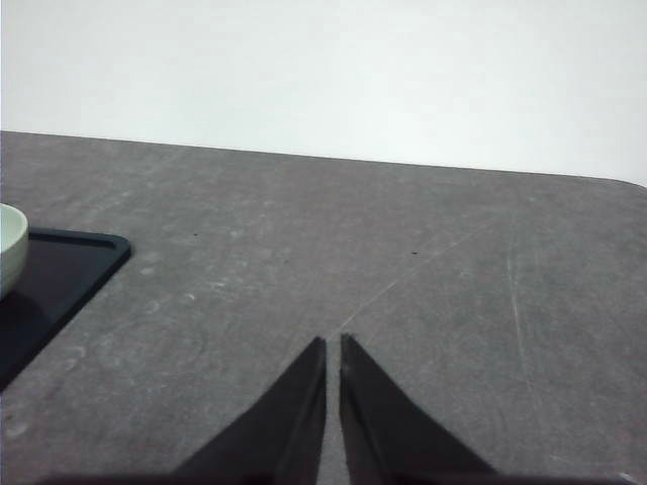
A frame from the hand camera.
Operator: Report the depth value at the point at x=584, y=82. I need it in millimetres. Return JSON.
Robot: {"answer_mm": 658}
Operator: Depth comparison between the point at x=352, y=135 and the point at x=276, y=366: which is farther? Return JSON.
Robot: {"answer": "point at x=352, y=135"}
Operator: How far off is the point at x=564, y=169 from whoever took this picture, in millimetres? Return JSON.
Robot: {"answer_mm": 718}
Operator: Which one is closer up, the point at x=608, y=263 or the point at x=546, y=397? Return JSON.
Robot: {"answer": "point at x=546, y=397"}
Operator: How far is the point at x=408, y=151 from me, looking through this camera, in millimetres? Return JSON.
Robot: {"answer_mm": 719}
